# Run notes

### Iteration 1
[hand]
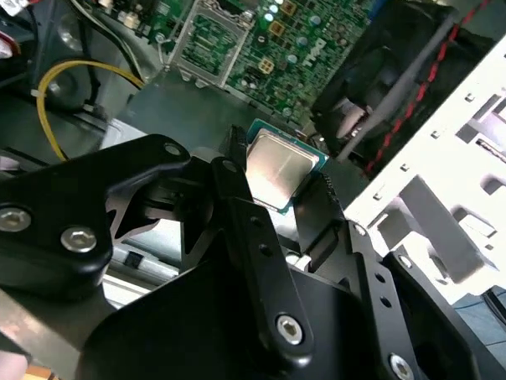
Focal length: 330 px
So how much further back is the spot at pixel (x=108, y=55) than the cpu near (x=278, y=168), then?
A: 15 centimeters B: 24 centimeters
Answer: A
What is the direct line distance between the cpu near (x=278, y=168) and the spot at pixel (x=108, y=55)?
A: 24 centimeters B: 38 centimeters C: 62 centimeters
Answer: A
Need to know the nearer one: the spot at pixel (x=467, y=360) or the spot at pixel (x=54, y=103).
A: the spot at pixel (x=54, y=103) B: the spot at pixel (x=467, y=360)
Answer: B

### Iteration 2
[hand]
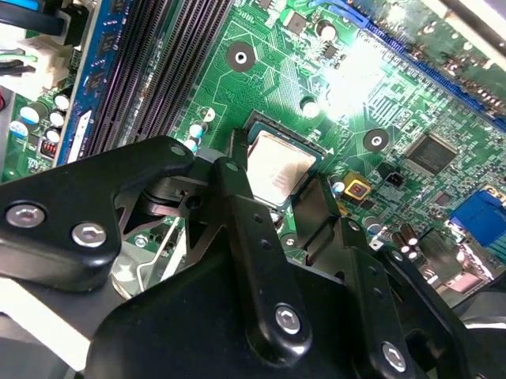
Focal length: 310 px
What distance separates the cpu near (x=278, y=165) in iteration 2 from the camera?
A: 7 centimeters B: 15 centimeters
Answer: B
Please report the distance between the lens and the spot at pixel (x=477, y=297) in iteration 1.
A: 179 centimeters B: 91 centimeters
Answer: A

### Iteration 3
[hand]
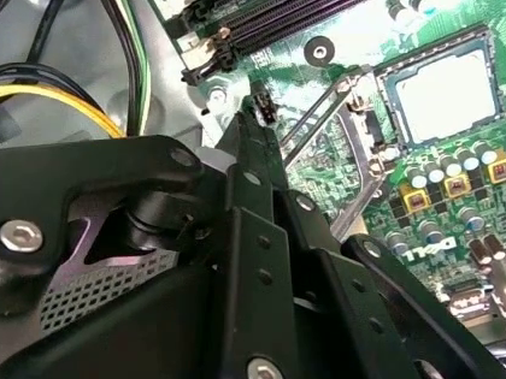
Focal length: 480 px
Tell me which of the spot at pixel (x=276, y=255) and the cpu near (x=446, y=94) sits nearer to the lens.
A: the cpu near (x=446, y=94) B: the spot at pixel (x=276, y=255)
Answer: B
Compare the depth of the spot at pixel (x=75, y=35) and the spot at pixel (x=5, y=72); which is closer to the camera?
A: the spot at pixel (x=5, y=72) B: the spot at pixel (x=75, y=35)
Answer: A

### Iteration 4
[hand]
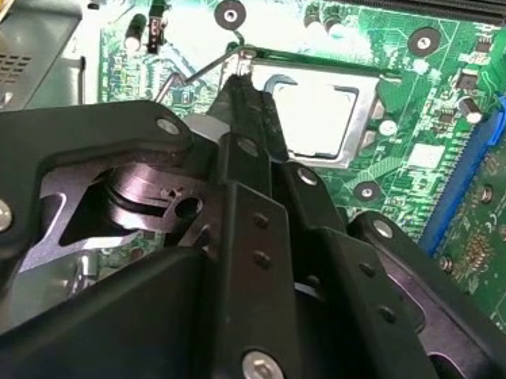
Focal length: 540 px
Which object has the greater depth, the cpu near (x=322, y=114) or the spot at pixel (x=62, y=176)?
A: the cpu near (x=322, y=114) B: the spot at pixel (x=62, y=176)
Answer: A
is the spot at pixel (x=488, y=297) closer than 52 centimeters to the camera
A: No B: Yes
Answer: B
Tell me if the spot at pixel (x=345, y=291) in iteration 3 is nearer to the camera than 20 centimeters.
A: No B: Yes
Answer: B
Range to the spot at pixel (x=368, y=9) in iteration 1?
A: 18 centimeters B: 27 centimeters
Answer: B
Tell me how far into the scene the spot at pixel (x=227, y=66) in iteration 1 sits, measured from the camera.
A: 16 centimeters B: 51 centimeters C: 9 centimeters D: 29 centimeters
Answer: D
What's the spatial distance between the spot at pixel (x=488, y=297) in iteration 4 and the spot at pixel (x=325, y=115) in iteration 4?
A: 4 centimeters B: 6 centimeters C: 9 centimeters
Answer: C
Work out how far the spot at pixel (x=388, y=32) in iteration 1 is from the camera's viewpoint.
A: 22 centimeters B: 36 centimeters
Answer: A
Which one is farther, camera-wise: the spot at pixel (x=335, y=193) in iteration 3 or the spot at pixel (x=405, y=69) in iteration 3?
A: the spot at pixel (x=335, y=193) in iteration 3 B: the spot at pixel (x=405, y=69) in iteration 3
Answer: A
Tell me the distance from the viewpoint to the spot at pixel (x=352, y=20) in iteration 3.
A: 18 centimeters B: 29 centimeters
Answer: A
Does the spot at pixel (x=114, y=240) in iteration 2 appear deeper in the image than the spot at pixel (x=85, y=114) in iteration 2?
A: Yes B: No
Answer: B
